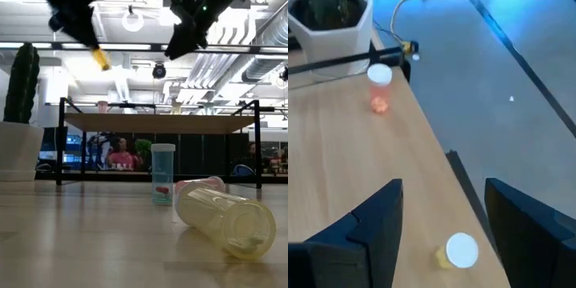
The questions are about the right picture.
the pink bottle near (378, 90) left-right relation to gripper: left
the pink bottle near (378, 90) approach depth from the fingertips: 20 cm
